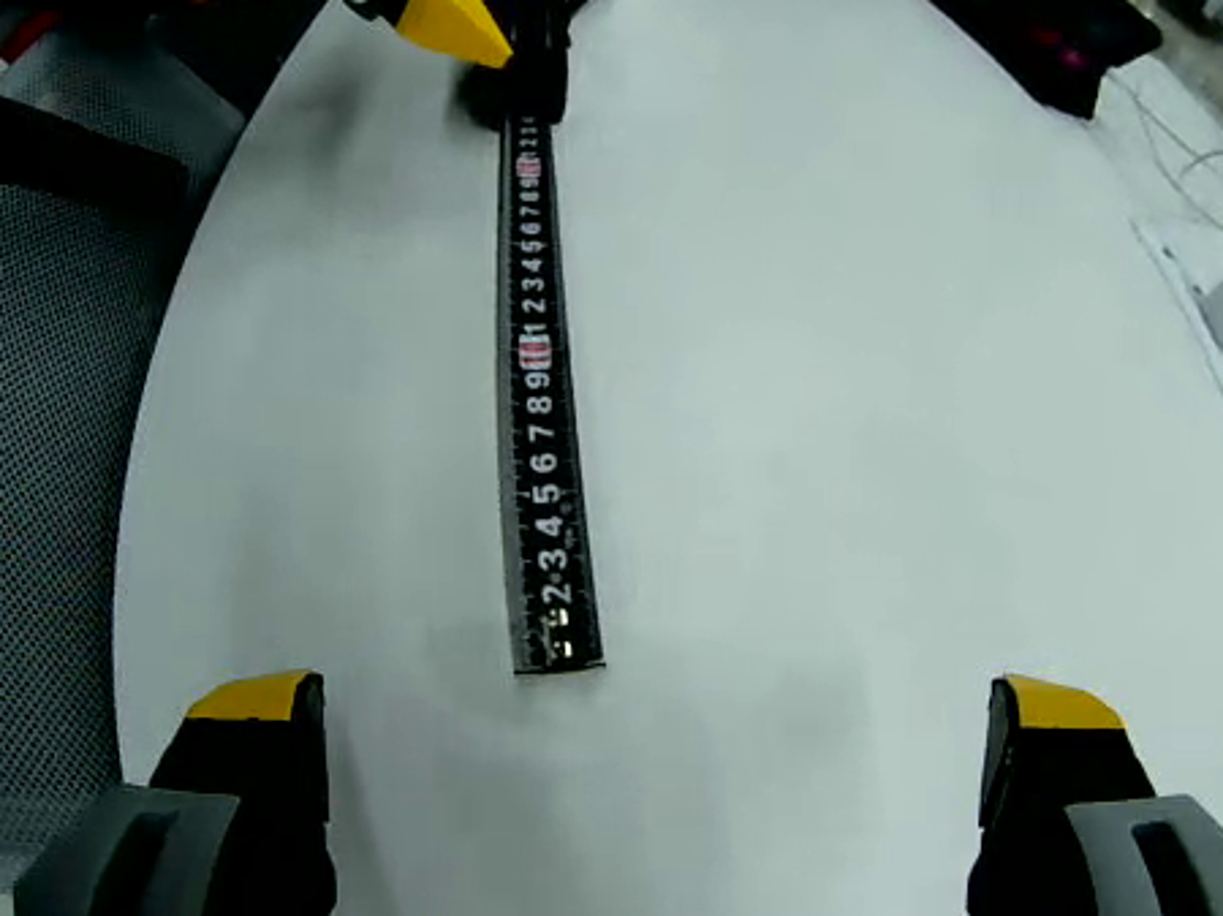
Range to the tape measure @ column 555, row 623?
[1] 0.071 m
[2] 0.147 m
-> [2]
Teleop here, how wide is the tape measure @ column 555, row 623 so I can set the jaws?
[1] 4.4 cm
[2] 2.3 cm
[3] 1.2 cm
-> [2]
